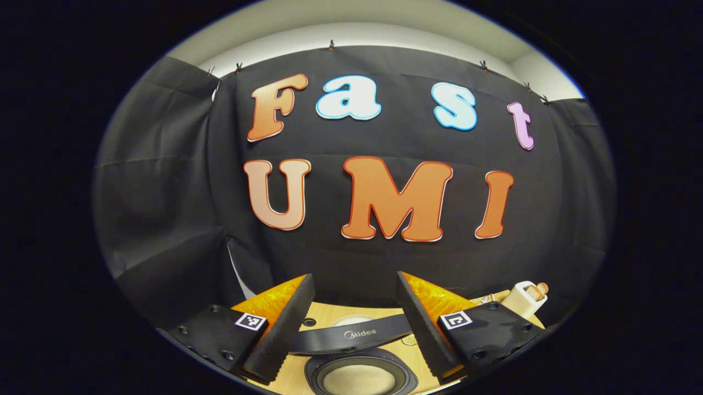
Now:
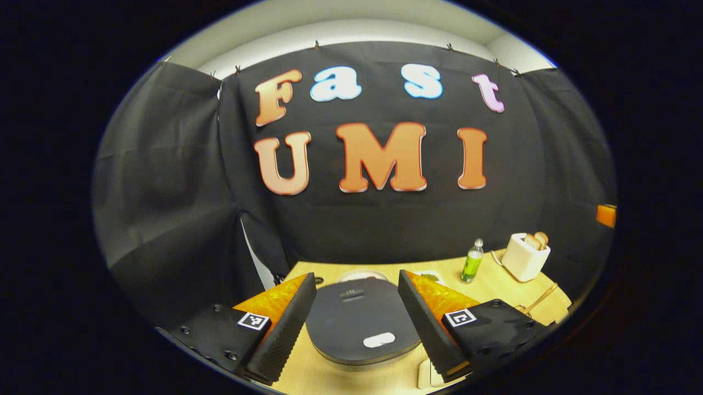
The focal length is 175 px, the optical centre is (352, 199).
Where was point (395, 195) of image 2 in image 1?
[405, 244]
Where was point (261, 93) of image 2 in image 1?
[258, 100]
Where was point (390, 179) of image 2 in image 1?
[402, 228]
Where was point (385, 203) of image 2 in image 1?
[393, 252]
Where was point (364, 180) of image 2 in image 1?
[372, 228]
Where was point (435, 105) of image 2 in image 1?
[466, 138]
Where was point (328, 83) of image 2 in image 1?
[339, 95]
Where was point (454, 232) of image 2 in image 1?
[460, 283]
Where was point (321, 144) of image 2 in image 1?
[323, 176]
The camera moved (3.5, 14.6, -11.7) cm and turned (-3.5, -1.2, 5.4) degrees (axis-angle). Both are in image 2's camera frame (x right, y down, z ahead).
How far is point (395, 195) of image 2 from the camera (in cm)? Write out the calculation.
Match in image 1: (405, 244)
Lens distortion: too large to triangulate
Depth: about 69.3 cm
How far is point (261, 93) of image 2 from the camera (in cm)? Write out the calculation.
Match in image 1: (258, 100)
Lens distortion: too large to triangulate
Depth: about 63.9 cm
